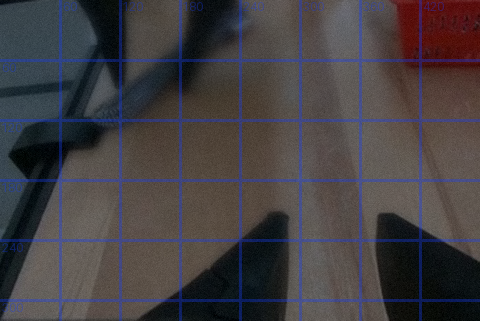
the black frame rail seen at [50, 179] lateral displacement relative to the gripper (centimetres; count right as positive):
-15.8
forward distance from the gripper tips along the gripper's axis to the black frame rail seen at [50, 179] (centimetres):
15.9
